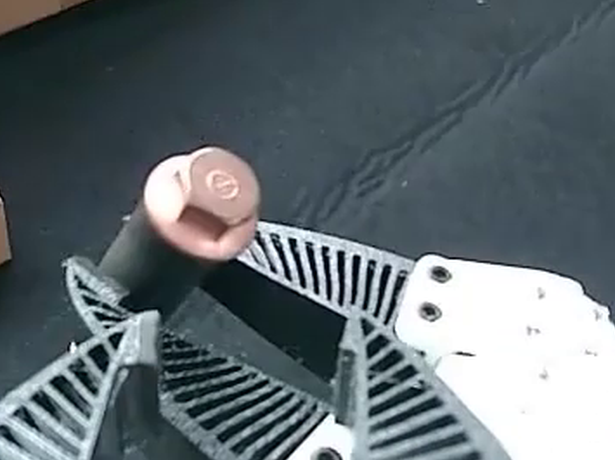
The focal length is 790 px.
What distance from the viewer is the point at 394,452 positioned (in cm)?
10.0

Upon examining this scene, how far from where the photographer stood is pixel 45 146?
1.253 ft

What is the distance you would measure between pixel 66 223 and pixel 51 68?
0.342 feet

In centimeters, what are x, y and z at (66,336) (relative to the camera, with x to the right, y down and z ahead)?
(-10.1, 4.5, 32.5)

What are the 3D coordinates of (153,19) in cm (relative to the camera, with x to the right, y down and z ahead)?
(-8.9, -12.2, 45.1)

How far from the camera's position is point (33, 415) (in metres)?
0.098

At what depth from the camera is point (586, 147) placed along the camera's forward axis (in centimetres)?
45.3

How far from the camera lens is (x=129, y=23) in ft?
1.461

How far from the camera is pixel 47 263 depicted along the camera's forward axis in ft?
1.127

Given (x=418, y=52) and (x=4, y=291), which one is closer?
(x=4, y=291)

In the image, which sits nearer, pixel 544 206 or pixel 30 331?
pixel 30 331

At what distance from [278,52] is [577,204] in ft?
0.595

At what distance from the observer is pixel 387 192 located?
40.7 centimetres

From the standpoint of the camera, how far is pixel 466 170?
42.7cm

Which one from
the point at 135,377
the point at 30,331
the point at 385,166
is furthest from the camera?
the point at 385,166

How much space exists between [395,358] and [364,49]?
0.372 meters

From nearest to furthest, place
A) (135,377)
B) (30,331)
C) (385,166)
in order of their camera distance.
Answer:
(135,377)
(30,331)
(385,166)

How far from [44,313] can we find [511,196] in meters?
0.242

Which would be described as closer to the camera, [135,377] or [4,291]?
[135,377]

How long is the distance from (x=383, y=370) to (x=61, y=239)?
0.877 ft

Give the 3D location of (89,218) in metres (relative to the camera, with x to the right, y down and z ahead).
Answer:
(-0.102, -0.005, 0.362)

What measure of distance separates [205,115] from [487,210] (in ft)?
0.504

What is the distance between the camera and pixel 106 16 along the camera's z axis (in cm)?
44.5
